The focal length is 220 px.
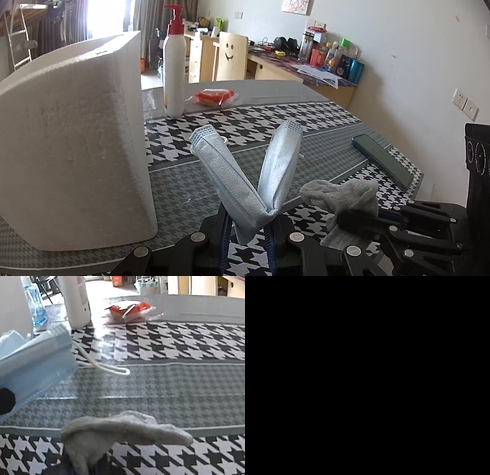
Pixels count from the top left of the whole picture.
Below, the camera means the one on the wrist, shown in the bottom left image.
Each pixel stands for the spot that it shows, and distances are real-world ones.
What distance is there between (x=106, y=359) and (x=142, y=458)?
0.509 feet

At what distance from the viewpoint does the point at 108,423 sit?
95mm

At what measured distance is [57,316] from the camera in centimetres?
43.2

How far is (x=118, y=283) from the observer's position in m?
3.126

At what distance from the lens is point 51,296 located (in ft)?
10.071

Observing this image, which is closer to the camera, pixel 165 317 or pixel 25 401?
pixel 25 401

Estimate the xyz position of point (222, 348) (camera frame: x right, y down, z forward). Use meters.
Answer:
(0.151, -0.041, 0.298)

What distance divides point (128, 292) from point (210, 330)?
2.731 meters

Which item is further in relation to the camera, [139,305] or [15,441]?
[139,305]

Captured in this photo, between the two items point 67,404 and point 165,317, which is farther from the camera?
point 165,317

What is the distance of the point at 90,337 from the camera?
34.3cm

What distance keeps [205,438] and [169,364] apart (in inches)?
4.50

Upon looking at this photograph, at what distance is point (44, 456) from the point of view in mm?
174

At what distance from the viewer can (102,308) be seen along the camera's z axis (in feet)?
1.461

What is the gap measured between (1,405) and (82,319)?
0.884 ft

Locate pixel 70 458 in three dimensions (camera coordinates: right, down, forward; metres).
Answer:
(-0.022, 0.037, 0.089)

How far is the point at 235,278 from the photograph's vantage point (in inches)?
27.97

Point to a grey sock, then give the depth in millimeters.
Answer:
(111,435), 97 millimeters
